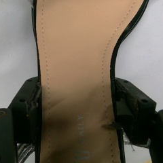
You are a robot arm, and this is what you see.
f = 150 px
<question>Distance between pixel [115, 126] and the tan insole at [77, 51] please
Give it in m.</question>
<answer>0.049 m</answer>
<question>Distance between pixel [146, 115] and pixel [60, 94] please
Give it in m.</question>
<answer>0.046 m</answer>
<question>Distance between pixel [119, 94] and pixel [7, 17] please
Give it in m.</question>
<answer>0.106 m</answer>
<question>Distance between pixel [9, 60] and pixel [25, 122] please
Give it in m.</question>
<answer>0.075 m</answer>
